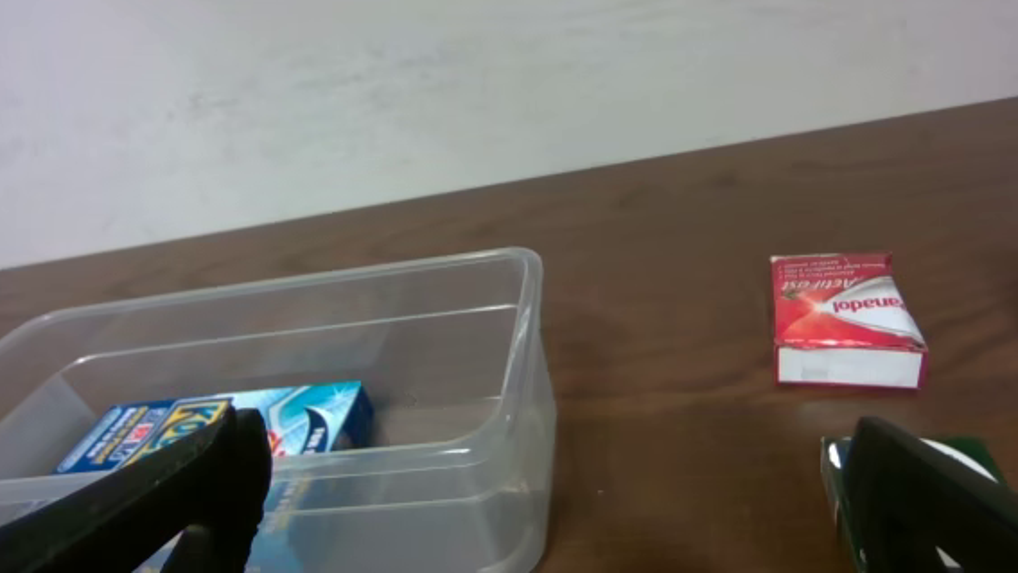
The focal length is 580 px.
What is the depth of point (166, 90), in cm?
58.6
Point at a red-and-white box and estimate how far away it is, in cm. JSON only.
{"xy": [846, 336], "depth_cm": 29.4}
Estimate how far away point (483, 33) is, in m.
0.55
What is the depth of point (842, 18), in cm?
54.2
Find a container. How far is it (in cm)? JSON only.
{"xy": [428, 502], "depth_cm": 21.0}
